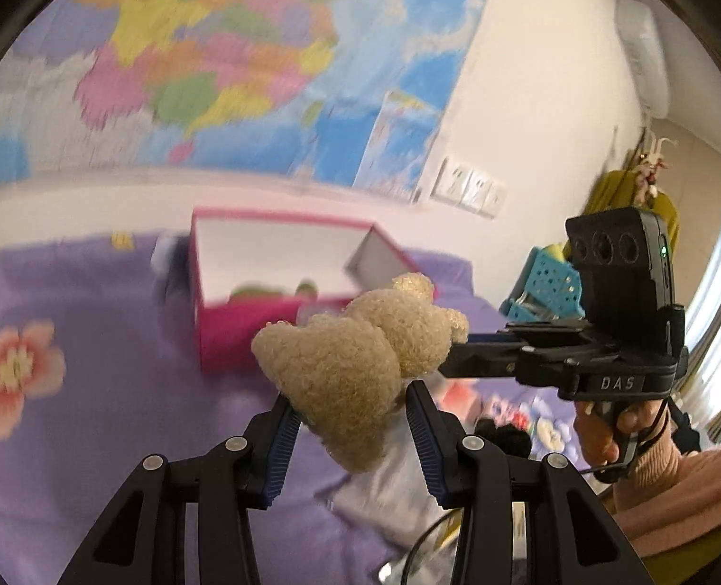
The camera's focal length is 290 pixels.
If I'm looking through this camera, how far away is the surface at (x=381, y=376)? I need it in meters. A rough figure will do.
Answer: About 0.10 meters.
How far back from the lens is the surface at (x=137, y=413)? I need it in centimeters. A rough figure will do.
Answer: About 18 centimeters.
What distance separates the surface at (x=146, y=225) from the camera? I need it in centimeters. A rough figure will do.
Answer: About 33 centimeters.
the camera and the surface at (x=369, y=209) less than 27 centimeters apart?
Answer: No.
